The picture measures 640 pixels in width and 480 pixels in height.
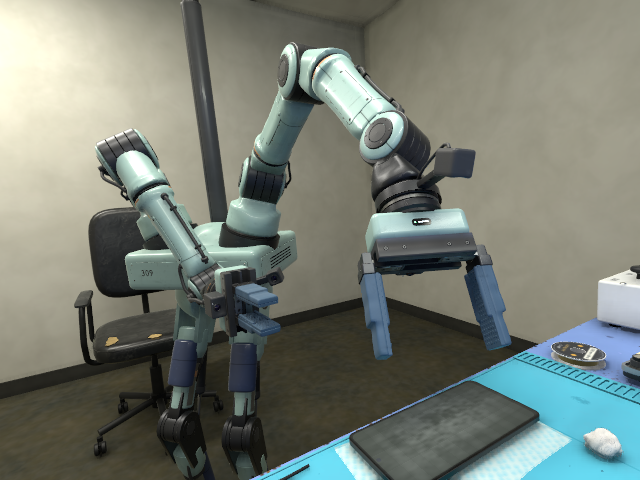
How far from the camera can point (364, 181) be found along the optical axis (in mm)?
3149

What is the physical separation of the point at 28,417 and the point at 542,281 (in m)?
2.84

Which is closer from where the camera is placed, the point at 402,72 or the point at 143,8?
the point at 143,8

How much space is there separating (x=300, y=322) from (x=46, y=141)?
6.903 feet

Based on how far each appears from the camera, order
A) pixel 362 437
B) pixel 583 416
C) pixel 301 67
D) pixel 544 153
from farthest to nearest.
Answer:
pixel 544 153
pixel 301 67
pixel 583 416
pixel 362 437

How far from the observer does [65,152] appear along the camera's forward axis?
204.1cm

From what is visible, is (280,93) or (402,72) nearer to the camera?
(280,93)

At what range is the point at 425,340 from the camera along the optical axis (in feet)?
7.80

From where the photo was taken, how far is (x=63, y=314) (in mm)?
2085

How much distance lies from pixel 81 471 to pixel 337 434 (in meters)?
1.03

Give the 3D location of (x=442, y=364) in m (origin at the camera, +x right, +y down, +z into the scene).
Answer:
(0.722, 0.734, 2.027)

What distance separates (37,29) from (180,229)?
223.1 centimetres

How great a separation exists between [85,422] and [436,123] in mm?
2749

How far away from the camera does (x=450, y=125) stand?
2375 millimetres

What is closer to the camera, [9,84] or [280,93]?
[280,93]

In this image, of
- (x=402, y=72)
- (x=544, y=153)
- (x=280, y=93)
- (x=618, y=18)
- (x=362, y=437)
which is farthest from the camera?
(x=402, y=72)

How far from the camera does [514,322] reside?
213.0 cm

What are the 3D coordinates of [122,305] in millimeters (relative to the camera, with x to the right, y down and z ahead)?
(-1285, 426, 2238)

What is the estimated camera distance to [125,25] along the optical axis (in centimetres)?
215.2

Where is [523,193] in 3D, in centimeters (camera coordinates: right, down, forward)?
(118.2, -27.0, 199.8)

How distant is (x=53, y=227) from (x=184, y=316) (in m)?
1.59

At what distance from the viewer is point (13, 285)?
1.96m

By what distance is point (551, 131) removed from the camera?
1835 millimetres
